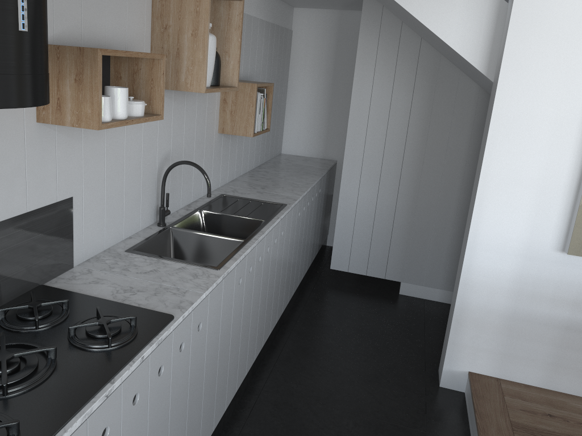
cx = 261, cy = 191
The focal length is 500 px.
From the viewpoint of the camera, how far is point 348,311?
377cm

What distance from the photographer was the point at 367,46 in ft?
12.5

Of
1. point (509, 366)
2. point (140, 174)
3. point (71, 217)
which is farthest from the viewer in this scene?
point (509, 366)

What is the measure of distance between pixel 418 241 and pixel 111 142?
2.71 meters

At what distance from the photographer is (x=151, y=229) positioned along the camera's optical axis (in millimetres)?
2561

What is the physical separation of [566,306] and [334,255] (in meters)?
1.88

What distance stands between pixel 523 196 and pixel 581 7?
0.93 metres

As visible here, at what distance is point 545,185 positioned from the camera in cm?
255

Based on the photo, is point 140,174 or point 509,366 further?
point 509,366

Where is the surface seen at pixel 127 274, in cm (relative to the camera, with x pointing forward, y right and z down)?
(201, -54, 33)

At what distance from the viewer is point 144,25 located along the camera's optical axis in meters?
2.28

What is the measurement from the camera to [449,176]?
151 inches

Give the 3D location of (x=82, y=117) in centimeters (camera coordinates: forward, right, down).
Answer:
(166, -59, -24)

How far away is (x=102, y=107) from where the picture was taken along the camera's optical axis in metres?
1.68

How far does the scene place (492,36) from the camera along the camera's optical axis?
2626 mm

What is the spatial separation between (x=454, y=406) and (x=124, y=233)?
2023mm

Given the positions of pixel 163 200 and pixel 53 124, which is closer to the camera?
pixel 53 124

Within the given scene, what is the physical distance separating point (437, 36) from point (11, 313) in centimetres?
242

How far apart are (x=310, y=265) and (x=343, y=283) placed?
12.6 inches

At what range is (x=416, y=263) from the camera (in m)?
4.05

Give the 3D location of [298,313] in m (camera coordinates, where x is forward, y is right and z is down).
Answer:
(3.68, 0.27, 0.90)

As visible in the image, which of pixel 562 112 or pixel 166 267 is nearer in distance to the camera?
pixel 166 267

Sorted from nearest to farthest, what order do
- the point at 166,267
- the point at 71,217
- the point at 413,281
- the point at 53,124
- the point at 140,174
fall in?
1. the point at 53,124
2. the point at 71,217
3. the point at 166,267
4. the point at 140,174
5. the point at 413,281
